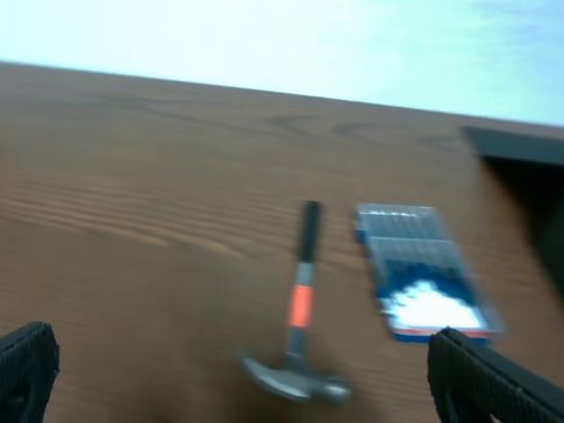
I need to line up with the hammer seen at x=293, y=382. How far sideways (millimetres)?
28 millimetres right.
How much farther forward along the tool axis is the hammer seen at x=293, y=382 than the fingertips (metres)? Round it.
Approx. 0.08 metres.
